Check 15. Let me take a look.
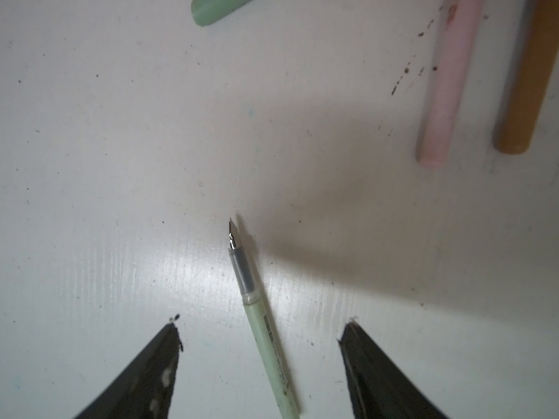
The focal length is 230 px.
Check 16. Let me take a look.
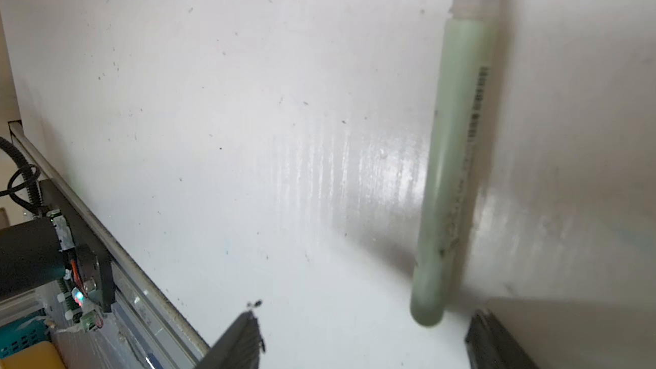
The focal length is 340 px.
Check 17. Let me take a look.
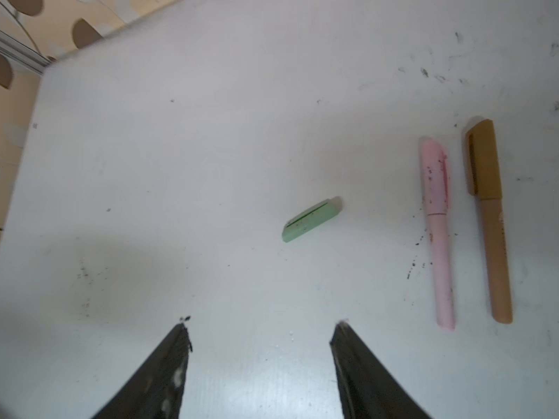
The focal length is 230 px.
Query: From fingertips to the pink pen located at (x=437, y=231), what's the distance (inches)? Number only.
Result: 6.5
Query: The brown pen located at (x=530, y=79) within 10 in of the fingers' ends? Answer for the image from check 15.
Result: yes
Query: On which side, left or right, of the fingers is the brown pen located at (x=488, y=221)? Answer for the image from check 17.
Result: right
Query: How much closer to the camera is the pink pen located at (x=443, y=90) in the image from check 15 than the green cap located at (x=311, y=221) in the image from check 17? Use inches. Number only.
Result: 4.4
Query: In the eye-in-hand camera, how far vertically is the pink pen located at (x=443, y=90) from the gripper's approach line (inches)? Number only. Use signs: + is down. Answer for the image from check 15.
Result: -3.2
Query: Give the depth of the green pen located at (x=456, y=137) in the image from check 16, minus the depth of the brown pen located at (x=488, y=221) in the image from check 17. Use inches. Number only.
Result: -3.2
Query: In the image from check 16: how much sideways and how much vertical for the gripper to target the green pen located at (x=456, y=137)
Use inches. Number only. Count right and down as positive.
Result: [+1.0, -1.9]
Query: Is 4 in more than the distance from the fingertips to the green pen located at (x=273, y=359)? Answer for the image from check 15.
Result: yes
